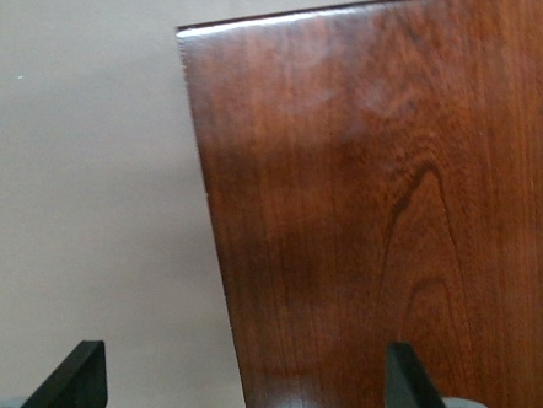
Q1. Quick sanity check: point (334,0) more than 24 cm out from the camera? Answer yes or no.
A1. Yes

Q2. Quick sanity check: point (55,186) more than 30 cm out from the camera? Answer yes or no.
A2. Yes

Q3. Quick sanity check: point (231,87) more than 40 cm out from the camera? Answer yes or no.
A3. No

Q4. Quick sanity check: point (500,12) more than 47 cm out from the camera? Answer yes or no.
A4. No

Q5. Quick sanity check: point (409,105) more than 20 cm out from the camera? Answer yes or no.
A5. Yes

